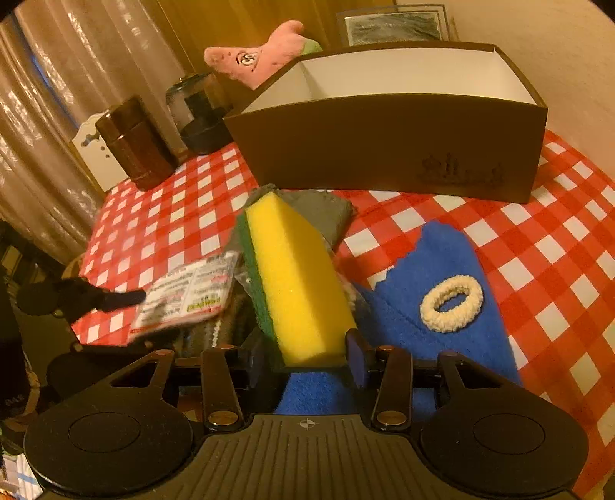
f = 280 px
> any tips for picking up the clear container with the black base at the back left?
Grip it gently and keep it upright, since it looks breakable.
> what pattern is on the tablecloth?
red and white checks
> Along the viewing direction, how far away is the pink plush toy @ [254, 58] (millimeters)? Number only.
448
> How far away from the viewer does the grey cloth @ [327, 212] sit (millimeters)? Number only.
297
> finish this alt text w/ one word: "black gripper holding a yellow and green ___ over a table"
sponge
